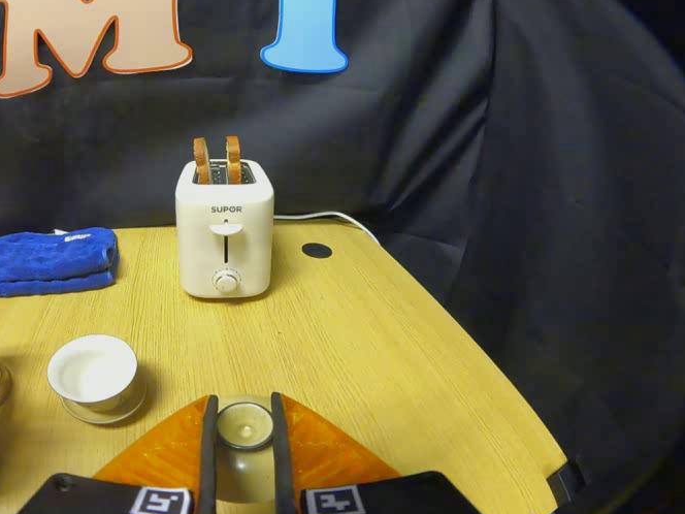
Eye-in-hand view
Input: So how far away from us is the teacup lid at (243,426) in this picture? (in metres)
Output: 0.12 metres
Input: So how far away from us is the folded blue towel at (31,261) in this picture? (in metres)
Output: 0.35 metres
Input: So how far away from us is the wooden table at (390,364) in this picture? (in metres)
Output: 0.38 metres
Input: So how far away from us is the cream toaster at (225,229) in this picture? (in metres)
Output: 0.36 metres
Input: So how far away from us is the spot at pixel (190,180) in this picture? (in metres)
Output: 0.40 metres
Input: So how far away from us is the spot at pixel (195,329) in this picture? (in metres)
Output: 0.37 metres
